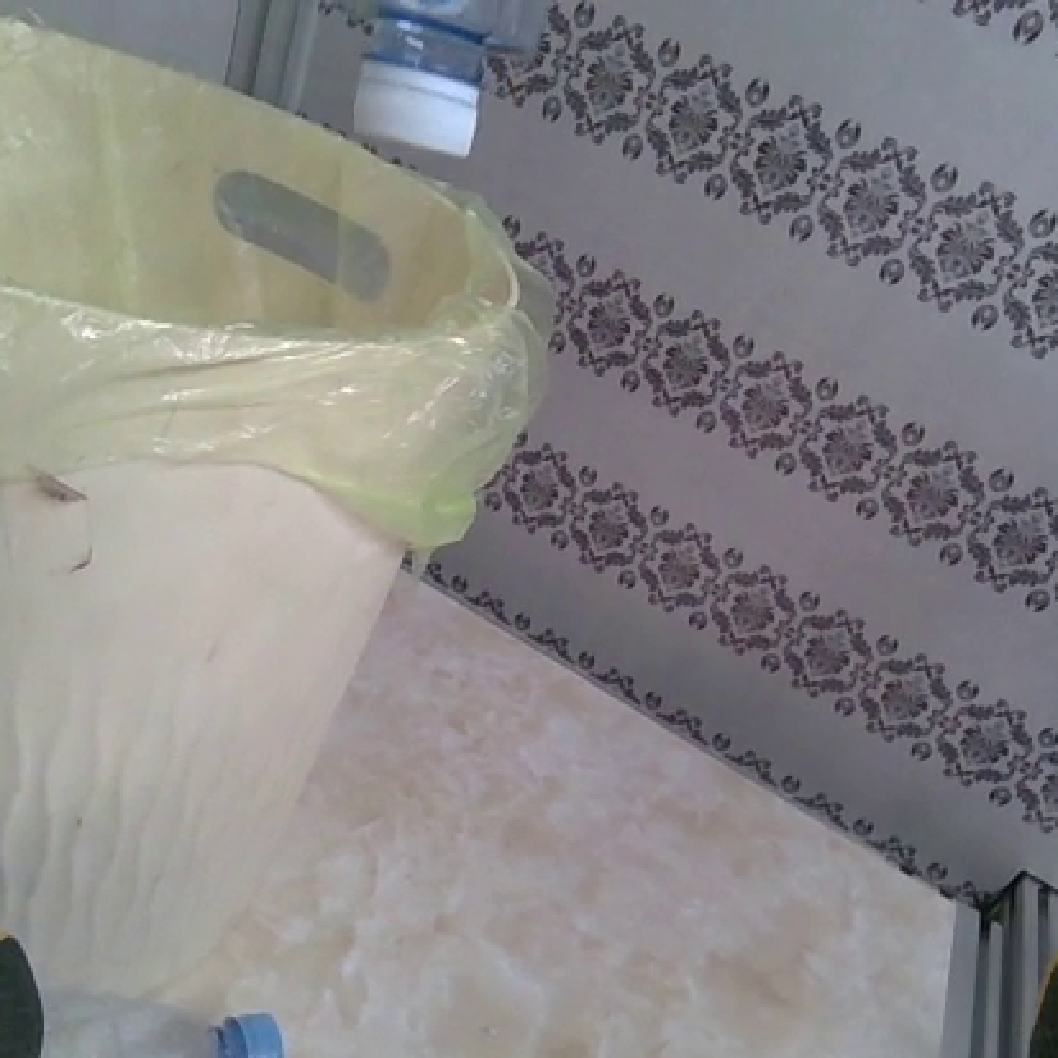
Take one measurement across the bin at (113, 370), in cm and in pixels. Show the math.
Actual size ≈ 36.5 cm
Edges: (133, 62), (133, 990)
Size in the image = 990 - 62 = 928 px
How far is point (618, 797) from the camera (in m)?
0.613
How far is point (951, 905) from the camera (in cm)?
64.4
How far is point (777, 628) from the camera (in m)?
0.708
